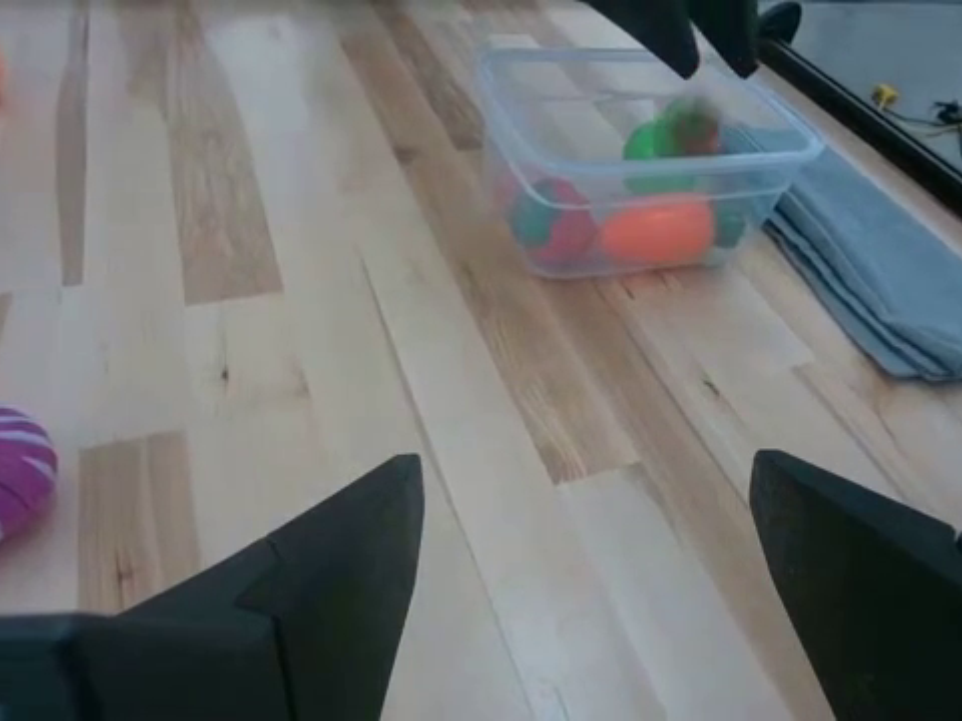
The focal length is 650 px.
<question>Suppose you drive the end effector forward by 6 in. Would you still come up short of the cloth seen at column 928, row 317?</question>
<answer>yep</answer>
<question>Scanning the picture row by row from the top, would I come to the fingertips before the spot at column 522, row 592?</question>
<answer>yep</answer>
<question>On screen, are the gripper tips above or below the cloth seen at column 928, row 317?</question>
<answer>below</answer>
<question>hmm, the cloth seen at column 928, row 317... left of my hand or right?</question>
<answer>right</answer>
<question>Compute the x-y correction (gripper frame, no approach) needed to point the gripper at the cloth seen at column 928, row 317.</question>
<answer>right by 8.9 in and down by 2.0 in</answer>
